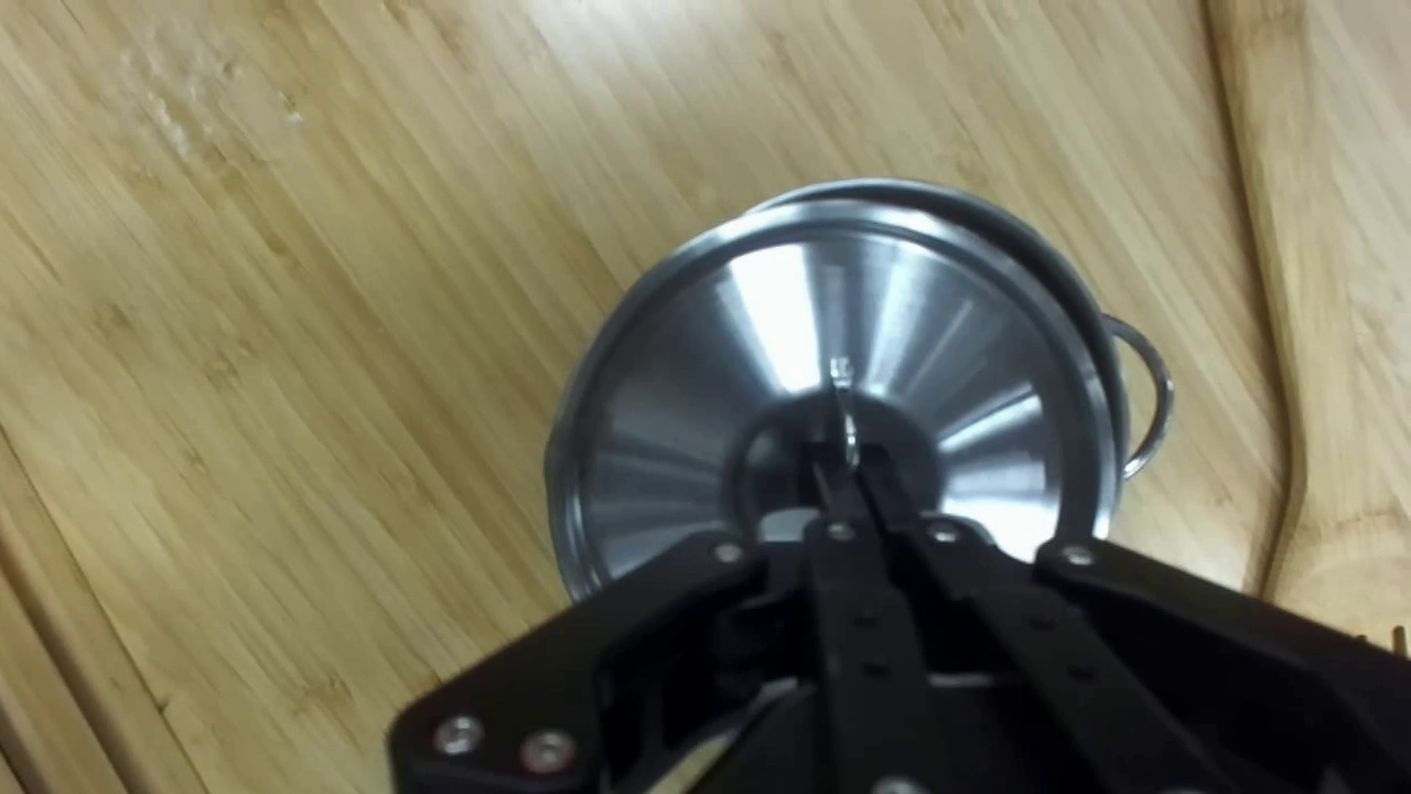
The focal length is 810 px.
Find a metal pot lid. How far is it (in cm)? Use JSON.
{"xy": [825, 290], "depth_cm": 16.3}
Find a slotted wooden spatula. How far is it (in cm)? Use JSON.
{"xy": [1339, 571], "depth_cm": 24.9}
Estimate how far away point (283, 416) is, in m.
0.238
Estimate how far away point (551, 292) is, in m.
0.235
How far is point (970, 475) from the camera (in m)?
0.166
